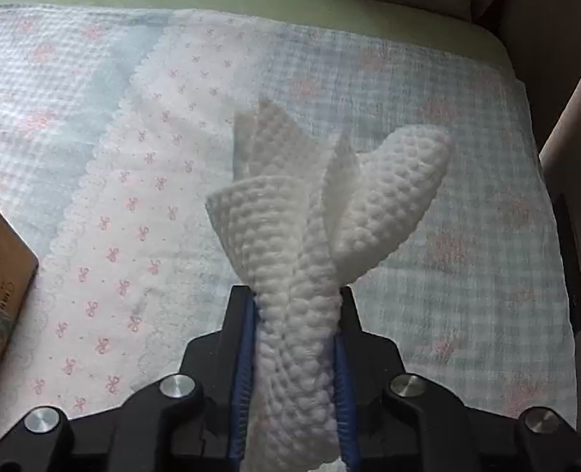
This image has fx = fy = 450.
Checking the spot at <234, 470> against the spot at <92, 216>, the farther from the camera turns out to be the spot at <92, 216>.
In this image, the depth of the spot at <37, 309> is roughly 38.8 cm.
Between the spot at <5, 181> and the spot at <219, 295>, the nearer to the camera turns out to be the spot at <219, 295>.
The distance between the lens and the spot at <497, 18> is 64.1 cm.
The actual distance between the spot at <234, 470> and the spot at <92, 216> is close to 42.4 cm.
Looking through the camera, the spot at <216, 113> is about 51.2 cm away.
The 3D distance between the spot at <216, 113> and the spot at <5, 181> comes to 28.0 cm.
